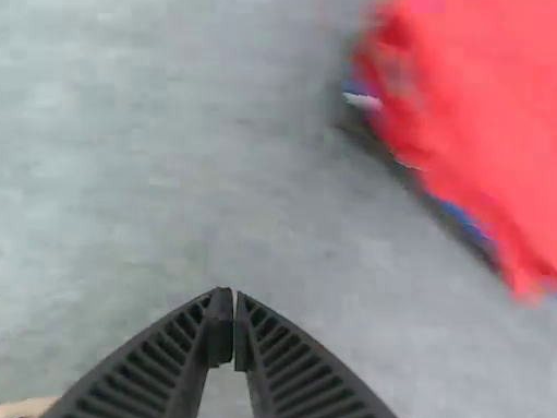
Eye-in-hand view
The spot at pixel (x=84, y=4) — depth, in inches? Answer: 9.2 inches
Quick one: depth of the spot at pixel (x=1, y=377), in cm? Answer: 23.0 centimeters
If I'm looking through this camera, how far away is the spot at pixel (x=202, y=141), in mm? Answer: 244 millimeters
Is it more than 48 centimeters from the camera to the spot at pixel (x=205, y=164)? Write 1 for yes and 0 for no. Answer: 0
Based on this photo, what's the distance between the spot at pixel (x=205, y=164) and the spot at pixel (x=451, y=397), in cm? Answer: 18.4 centimeters
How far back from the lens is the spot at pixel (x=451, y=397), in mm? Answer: 271 millimeters
